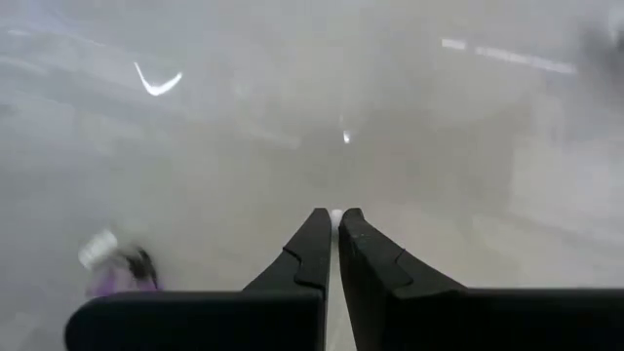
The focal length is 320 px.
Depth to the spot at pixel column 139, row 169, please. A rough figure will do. Its depth is about 8 inches.
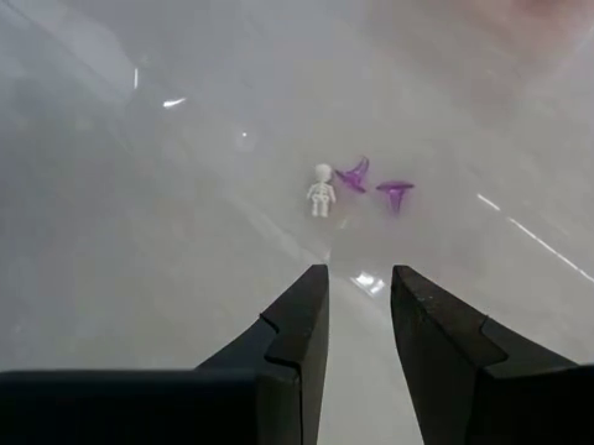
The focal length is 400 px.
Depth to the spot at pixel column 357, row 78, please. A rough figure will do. Its depth is about 11 inches.
